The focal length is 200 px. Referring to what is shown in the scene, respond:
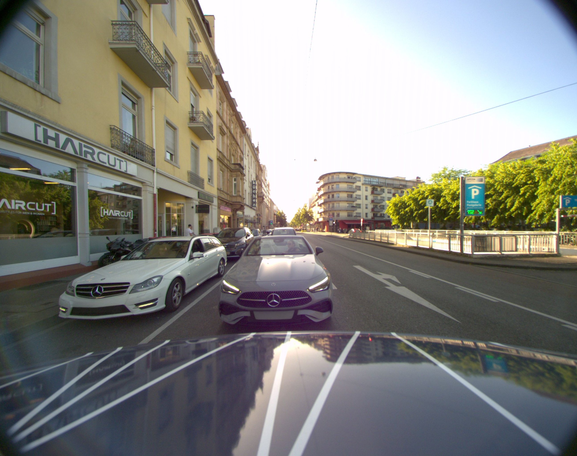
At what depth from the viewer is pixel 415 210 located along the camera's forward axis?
29172 mm

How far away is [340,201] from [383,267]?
54.8m

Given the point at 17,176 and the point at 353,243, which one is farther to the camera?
the point at 353,243

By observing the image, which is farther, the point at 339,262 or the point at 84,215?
the point at 339,262

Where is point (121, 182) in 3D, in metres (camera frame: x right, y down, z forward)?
(-6.99, -1.99, 8.42)

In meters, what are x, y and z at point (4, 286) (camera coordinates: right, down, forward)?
(-6.77, 1.33, 4.81)

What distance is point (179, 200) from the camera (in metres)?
13.8

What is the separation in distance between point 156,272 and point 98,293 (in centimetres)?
90

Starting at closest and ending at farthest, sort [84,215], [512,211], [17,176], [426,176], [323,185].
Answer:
[17,176] < [84,215] < [512,211] < [426,176] < [323,185]

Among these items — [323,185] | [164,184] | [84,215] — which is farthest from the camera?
[323,185]

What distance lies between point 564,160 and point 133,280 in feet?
80.6

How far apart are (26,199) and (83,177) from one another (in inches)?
227

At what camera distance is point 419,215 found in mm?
28862

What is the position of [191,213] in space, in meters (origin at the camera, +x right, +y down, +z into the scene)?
(-6.92, -1.16, 14.33)

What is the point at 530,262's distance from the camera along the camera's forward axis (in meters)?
8.68

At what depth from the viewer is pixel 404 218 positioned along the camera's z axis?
32.0 metres

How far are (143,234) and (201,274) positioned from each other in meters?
6.49

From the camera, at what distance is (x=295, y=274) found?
11.2 ft

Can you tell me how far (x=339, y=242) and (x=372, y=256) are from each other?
10383 mm

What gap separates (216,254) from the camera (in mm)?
6525

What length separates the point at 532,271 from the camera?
7321mm

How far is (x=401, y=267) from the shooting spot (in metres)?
8.29
